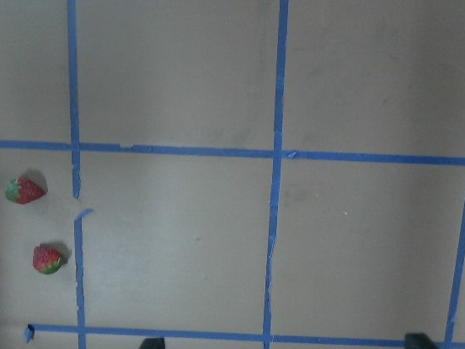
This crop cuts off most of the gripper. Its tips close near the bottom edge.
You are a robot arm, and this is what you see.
(1) fingers to the small red strawberry at 22,191 how far
[A] 63.2 cm
[B] 41.4 cm
[C] 27.1 cm
Solution: B
